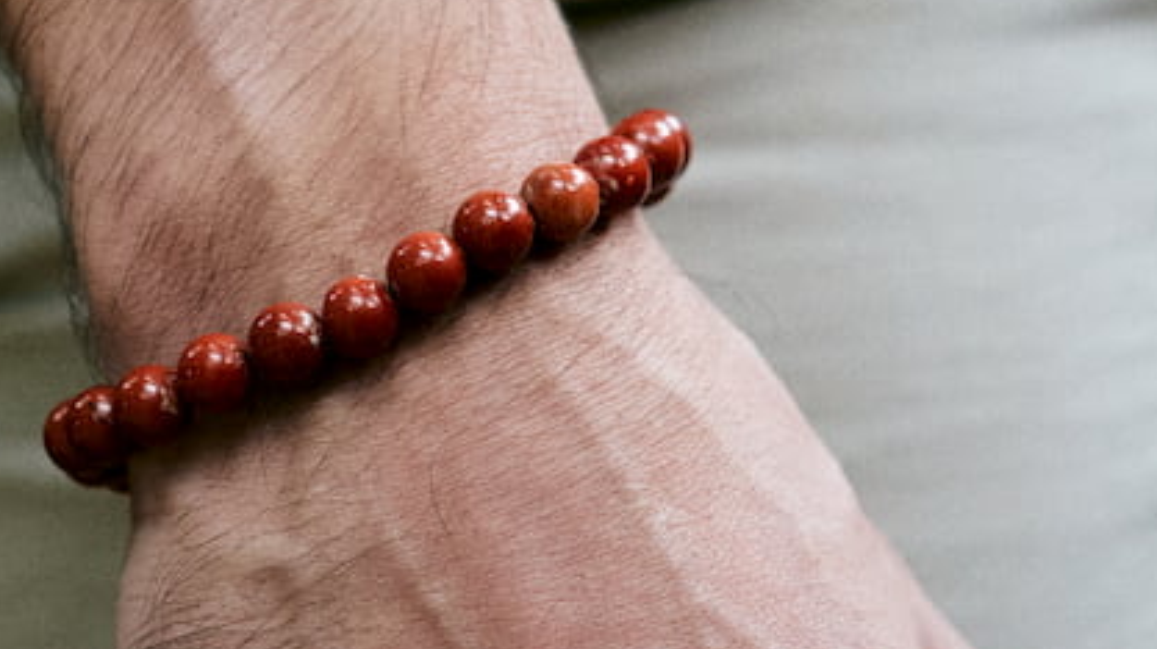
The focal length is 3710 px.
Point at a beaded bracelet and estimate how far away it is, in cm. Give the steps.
Position in the image: (373, 303)
Edge pixels: (56, 459), (689, 137)
Span in pixels = sqrt((689 - 56)**2 + (459 - 137)**2) = 710 px
Real span ~ 7.3 cm
Distance from the camera = focal length * real span / span in pixels = 3710 * 7.3 / 710 = 38.1 cm
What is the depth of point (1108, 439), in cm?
45.5
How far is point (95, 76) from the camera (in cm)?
39.1
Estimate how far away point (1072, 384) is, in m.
0.453
